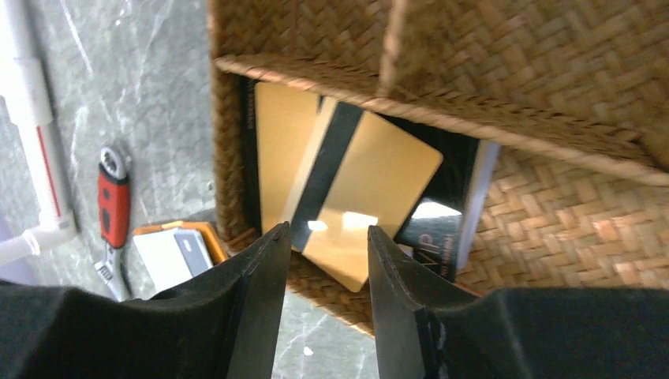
### remaining fingertip advance to the brown woven tray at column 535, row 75? A rough figure will do.
4 centimeters

### is the brown woven tray left of the jaws
Yes or no?
No

